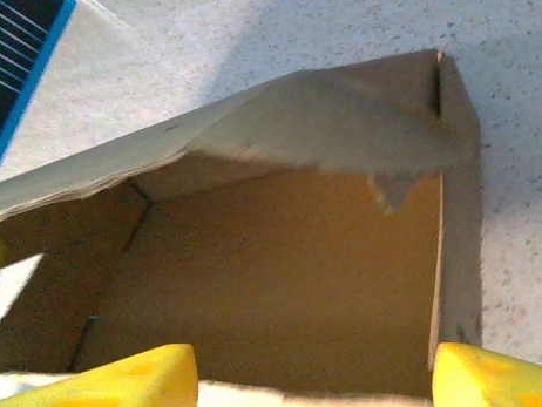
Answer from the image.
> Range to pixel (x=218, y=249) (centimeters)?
around 31.2 cm
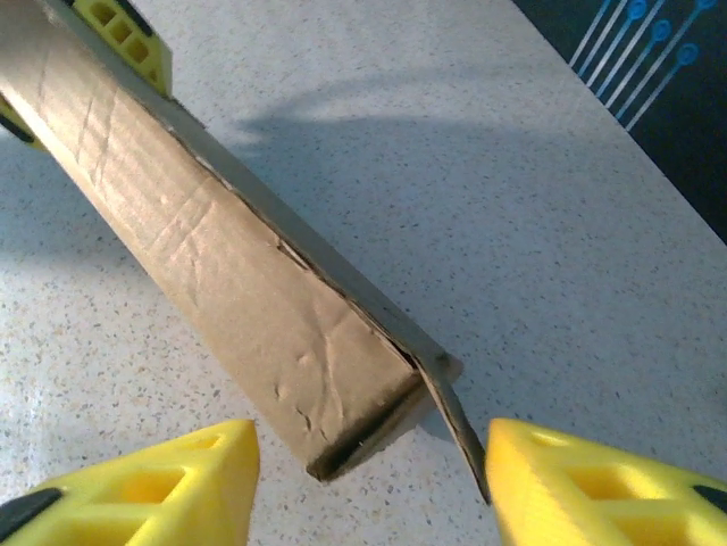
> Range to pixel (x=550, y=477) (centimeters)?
around 6.6 cm
